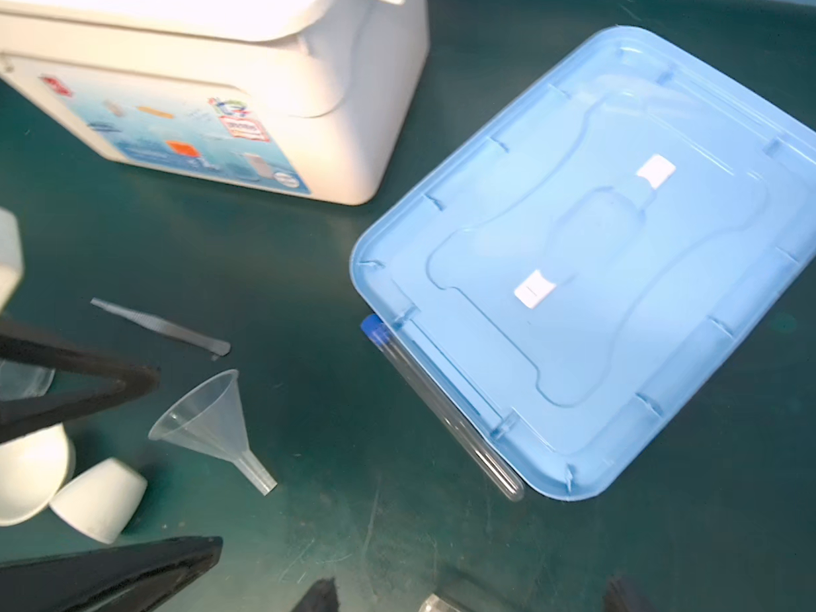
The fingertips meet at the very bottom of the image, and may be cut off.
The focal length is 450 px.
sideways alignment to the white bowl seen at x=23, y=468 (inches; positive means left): 12.0
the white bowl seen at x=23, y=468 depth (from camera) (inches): 12.3
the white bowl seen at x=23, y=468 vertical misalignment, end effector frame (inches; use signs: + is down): 5.0
